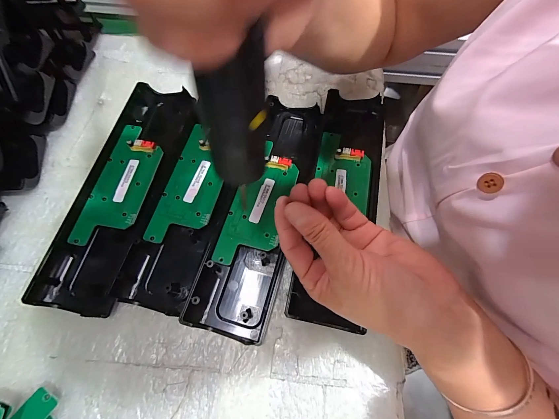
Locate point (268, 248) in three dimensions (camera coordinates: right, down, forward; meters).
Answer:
(-0.010, 0.036, 0.240)

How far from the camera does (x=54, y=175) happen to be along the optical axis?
0.28 m

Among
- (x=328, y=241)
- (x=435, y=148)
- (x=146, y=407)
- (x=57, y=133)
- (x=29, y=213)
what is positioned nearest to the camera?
(x=328, y=241)

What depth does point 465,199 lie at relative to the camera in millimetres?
158

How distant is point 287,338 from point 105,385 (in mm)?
149

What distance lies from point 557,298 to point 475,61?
139 millimetres

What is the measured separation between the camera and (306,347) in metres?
0.22

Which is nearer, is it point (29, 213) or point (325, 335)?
point (325, 335)

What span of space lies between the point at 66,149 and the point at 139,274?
0.18 meters

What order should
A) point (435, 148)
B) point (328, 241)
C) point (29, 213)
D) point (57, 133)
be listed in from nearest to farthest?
point (328, 241) → point (435, 148) → point (29, 213) → point (57, 133)

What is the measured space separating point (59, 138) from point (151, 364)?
0.27 m

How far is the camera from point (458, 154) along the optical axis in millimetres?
156

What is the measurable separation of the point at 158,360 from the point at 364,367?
16.8 cm

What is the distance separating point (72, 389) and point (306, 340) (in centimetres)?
19.1

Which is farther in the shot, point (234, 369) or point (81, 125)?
point (81, 125)

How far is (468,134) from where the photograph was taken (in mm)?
148

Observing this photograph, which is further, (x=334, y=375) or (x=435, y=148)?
(x=334, y=375)

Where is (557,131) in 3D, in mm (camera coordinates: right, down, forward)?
(130, -36, 122)

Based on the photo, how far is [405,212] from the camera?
254mm

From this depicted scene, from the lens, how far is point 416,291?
5.82 inches

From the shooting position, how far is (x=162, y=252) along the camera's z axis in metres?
0.25

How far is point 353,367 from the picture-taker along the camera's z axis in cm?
21.0

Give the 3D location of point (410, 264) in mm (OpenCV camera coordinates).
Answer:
(83, 35, 163)
